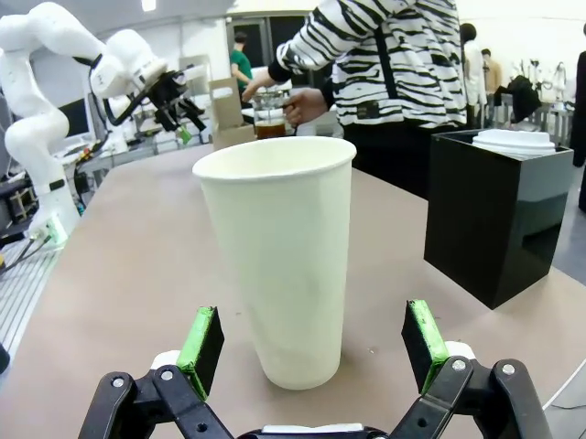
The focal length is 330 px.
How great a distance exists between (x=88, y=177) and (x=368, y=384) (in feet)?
8.22

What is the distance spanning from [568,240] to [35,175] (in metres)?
2.96

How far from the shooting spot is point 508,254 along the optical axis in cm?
24.1

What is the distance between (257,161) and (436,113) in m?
0.54

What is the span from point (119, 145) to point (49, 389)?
7.574ft

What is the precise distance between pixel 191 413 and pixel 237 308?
0.24m

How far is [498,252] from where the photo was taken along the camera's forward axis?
0.25 m

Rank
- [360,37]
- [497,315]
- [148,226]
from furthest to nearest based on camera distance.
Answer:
[360,37], [148,226], [497,315]

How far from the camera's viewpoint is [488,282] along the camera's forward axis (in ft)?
0.87

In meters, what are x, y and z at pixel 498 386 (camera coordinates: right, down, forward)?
(0.060, 0.046, 0.076)

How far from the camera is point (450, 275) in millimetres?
317

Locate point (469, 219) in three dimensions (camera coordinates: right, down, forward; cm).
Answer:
(16.0, -0.6, 27.5)

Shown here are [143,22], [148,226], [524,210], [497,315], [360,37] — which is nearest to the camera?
[524,210]

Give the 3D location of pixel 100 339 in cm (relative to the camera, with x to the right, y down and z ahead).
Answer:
(-19.3, 11.3, 28.2)

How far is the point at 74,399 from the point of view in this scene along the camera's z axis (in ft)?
0.69

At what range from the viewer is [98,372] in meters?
0.24

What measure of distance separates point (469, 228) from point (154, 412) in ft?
0.94

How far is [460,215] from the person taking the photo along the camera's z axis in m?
0.29

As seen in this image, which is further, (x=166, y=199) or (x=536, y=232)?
(x=166, y=199)

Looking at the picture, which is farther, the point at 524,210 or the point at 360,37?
the point at 360,37

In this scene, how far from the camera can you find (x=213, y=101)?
82.8 centimetres

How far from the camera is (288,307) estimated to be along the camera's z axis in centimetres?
18.0

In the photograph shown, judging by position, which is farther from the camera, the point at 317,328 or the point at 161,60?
the point at 161,60
